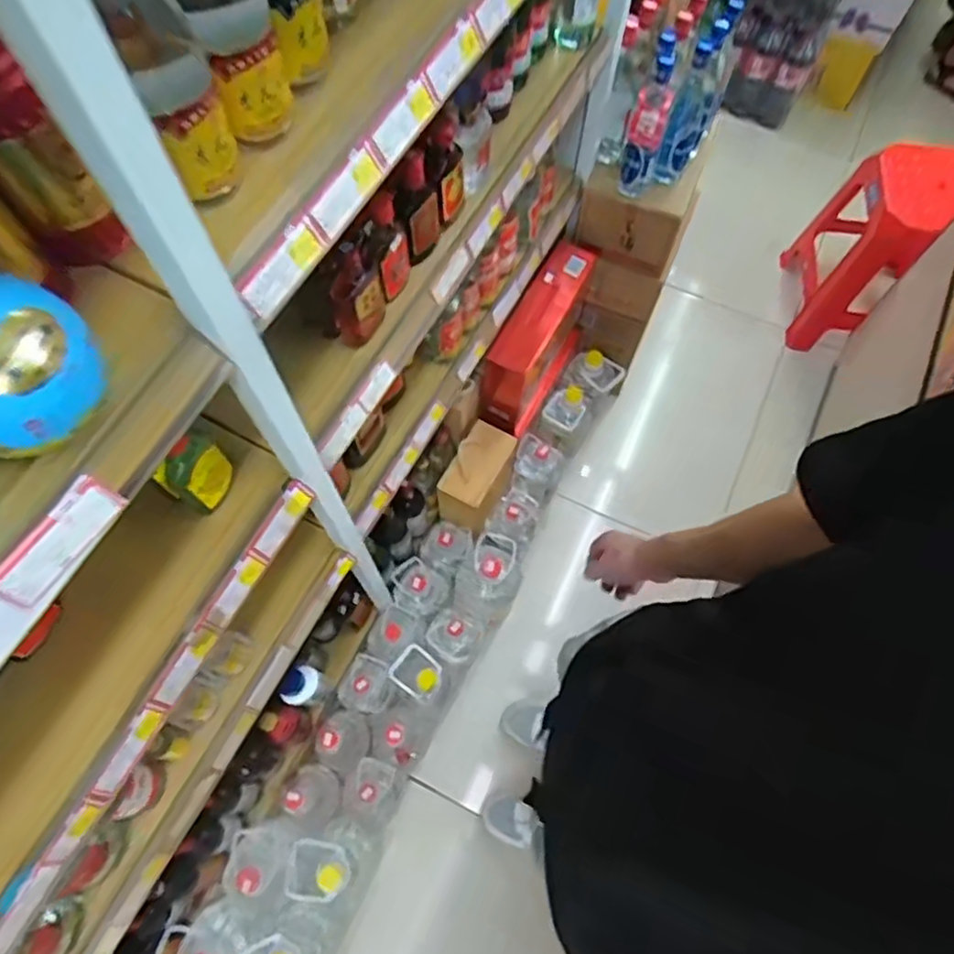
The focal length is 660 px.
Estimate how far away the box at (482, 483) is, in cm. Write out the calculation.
Edge pixels: (503, 431), (452, 523)
Actual size ≈ 24.3 cm
Apparent size = √((503 - 452)² + (523 - 431)²) = 105 px
Distance = focal length × actual size / apparent size = 660 × 24.3 / 105 = 152.7 cm
